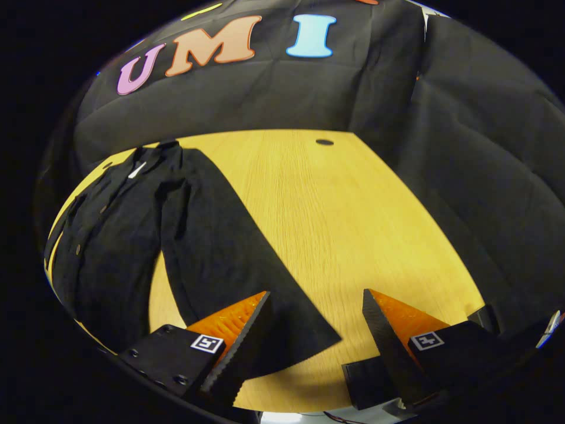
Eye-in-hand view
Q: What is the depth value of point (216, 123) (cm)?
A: 65.9 cm
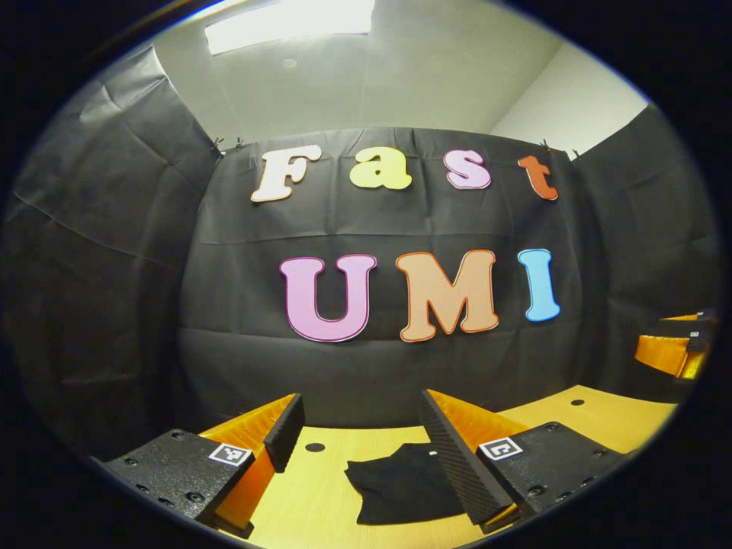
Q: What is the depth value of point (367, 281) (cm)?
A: 70.4 cm
